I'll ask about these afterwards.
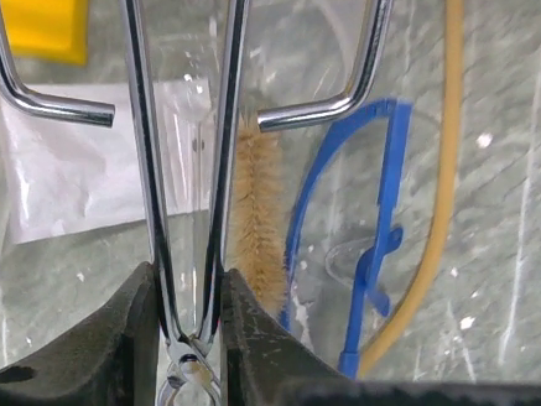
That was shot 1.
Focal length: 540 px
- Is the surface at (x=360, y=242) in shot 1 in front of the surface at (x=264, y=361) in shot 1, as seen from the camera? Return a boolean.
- False
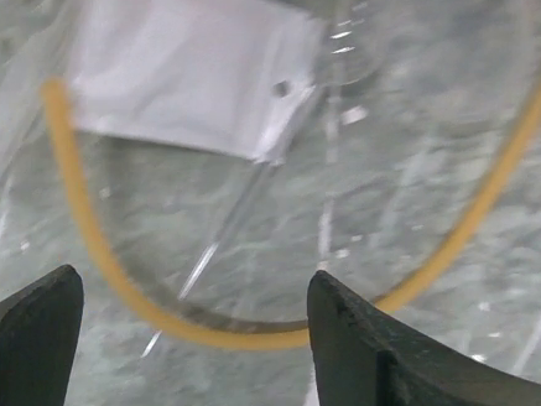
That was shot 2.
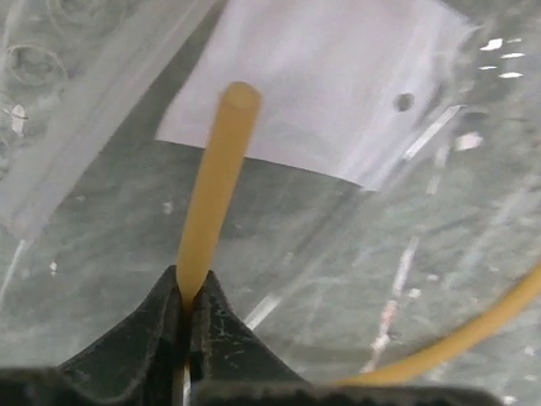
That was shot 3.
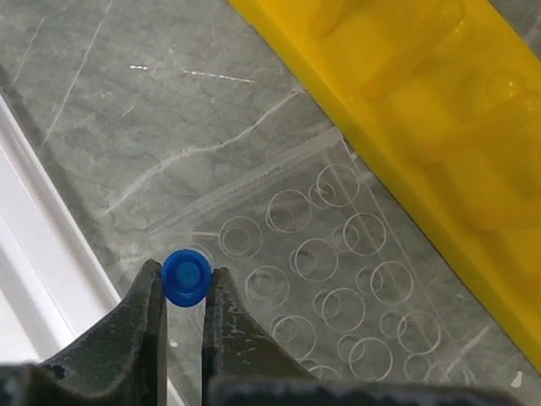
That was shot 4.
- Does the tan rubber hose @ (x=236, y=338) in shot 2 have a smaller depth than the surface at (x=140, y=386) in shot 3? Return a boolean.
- False
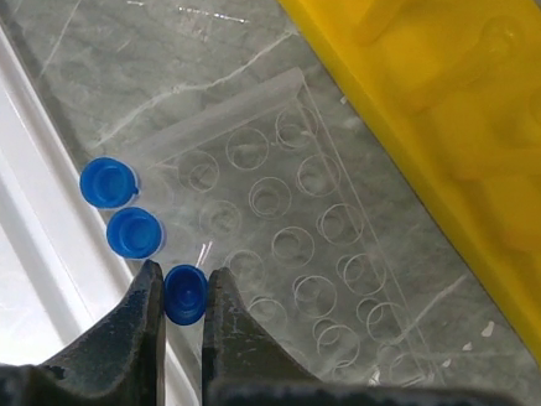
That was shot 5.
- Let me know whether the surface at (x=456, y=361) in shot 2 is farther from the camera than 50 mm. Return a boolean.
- True
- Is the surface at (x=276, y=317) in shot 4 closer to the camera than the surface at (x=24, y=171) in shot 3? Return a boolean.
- False
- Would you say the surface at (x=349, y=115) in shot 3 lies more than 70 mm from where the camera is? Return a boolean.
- True
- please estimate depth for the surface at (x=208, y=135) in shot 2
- 202 mm
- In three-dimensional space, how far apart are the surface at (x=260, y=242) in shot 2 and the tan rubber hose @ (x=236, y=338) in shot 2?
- 45 mm
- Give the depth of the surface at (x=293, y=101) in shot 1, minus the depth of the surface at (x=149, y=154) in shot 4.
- 42 mm
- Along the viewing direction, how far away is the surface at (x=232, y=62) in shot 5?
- 220 mm
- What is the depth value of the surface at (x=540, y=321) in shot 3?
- 247 mm
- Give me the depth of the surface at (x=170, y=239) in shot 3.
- 163 mm
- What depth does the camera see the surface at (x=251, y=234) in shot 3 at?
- 173 mm
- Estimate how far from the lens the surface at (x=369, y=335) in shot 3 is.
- 211 mm
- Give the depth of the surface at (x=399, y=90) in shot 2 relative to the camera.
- 228 mm
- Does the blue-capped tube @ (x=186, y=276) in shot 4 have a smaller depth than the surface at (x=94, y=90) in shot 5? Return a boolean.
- True
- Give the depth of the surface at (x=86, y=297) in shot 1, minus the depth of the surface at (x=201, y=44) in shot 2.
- 52 mm
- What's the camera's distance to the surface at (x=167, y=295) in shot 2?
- 223 mm
